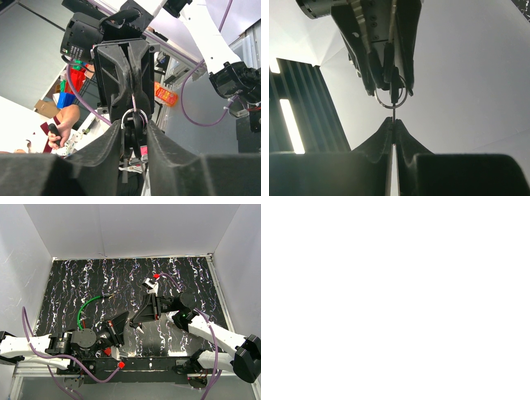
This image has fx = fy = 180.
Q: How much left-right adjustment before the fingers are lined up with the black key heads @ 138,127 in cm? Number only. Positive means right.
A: 0.4
